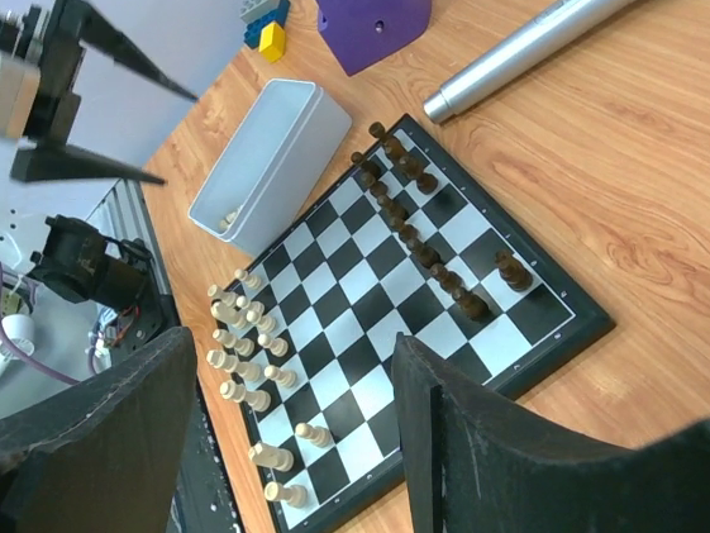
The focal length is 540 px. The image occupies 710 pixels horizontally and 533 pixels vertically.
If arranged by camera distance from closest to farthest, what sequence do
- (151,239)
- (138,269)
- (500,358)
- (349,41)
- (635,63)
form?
(500,358) < (635,63) < (349,41) < (138,269) < (151,239)

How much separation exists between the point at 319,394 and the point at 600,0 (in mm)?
373

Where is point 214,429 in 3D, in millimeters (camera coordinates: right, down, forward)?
(-138, 160, 519)

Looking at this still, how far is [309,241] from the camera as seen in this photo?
530mm

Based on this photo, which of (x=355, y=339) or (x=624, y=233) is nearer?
(x=624, y=233)

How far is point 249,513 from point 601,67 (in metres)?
0.458

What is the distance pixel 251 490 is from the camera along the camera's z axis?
0.461 meters

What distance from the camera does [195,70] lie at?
856 mm

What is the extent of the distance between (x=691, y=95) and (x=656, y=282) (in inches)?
5.41

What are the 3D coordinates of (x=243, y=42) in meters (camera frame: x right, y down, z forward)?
(-0.178, -0.357, 0.859)

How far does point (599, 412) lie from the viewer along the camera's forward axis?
1.085 ft

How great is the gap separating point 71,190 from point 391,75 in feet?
2.030

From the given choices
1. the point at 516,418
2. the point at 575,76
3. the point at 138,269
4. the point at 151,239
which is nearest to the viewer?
the point at 516,418

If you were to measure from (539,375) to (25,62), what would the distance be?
366 mm

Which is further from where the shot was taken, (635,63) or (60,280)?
(60,280)

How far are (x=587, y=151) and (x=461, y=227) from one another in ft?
0.343

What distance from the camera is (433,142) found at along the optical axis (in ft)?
1.592

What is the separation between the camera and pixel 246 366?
48.0cm

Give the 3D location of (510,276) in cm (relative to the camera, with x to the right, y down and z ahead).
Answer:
(9.9, 0.7, 35.7)

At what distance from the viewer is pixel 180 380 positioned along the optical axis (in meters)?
0.129

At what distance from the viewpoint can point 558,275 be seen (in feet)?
1.198

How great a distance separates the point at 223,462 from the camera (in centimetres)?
49.8

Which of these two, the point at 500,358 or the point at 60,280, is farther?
the point at 60,280
